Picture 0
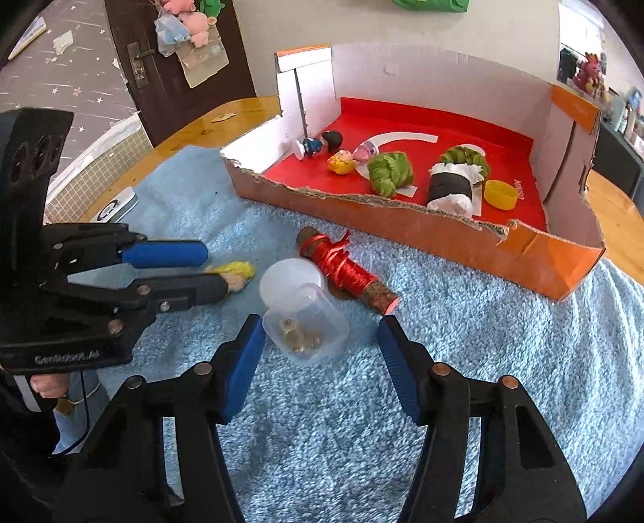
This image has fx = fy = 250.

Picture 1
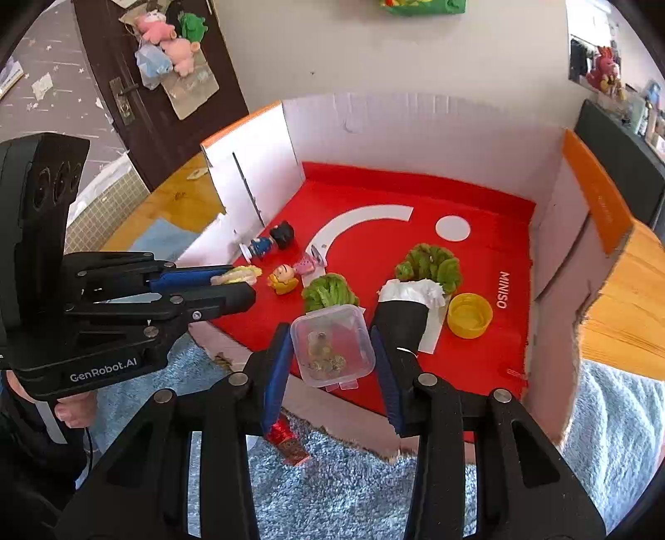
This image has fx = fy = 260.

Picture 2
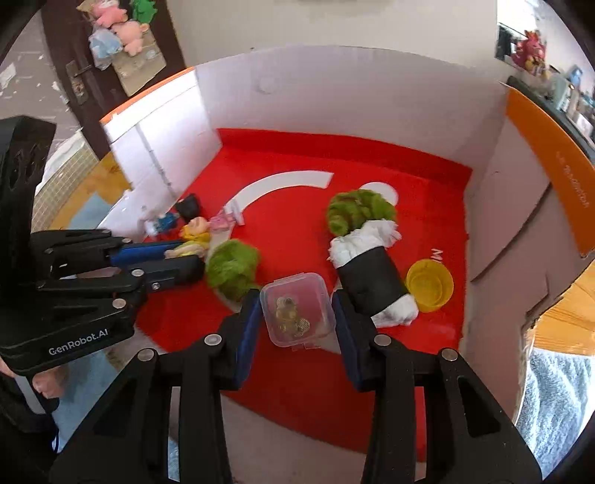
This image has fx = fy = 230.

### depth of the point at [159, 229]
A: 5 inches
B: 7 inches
B

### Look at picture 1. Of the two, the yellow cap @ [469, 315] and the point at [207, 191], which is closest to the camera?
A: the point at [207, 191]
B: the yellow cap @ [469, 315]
B

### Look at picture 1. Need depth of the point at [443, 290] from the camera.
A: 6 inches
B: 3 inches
A

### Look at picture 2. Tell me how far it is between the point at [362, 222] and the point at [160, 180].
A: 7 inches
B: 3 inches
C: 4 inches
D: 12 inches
A

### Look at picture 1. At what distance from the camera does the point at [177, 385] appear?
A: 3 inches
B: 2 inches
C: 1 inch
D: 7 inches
D

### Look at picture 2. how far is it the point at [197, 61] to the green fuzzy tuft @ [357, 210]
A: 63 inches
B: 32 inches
A

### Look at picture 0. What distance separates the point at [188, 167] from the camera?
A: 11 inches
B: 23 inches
A

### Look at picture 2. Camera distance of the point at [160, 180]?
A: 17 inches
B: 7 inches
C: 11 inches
B

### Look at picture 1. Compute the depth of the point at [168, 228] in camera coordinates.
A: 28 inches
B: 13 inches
B

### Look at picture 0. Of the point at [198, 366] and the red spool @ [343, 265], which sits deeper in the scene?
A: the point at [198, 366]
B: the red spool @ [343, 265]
B

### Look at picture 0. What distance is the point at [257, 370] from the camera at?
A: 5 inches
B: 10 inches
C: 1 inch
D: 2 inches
A

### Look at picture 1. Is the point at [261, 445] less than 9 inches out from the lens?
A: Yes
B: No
A

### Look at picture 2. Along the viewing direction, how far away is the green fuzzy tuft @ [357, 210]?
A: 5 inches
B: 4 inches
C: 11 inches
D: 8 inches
A

